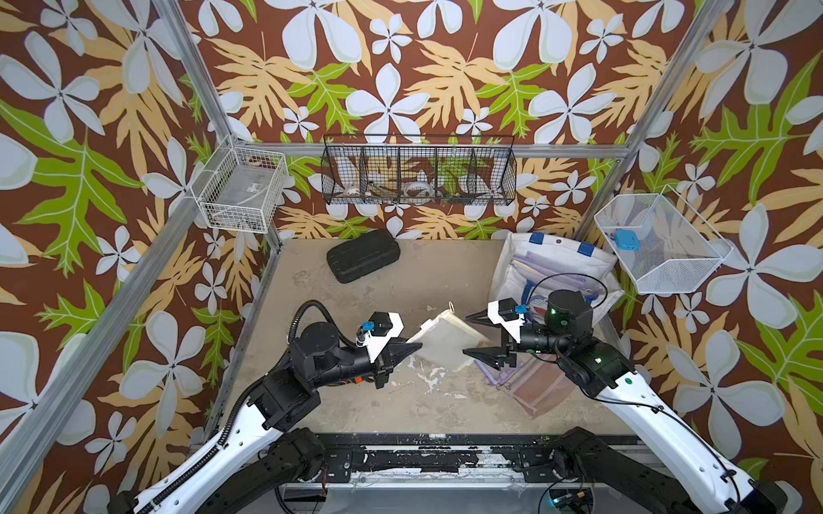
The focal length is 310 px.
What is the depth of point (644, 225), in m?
0.909
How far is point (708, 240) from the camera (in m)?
0.705
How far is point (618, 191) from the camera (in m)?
1.036
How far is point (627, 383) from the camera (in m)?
0.487
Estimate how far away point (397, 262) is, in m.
1.175
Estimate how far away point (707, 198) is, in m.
0.709
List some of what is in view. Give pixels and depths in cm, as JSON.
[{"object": "black hard zipper case", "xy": [379, 247], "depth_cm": 114.3}, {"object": "small blue object", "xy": [625, 239], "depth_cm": 87.3}, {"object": "white hexagonal mesh basket", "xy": [677, 252], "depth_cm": 78.7}]
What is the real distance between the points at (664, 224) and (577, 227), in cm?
38.3
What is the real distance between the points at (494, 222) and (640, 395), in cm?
82.5
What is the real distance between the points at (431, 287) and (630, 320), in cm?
63.0
